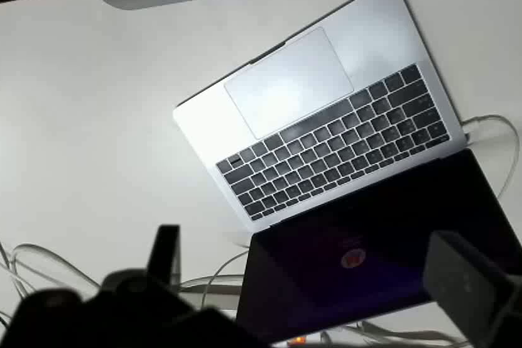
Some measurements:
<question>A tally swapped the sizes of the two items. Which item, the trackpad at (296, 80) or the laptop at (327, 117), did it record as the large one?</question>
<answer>the trackpad</answer>
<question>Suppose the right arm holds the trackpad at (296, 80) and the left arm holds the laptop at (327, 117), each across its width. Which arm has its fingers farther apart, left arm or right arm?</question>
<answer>left arm</answer>
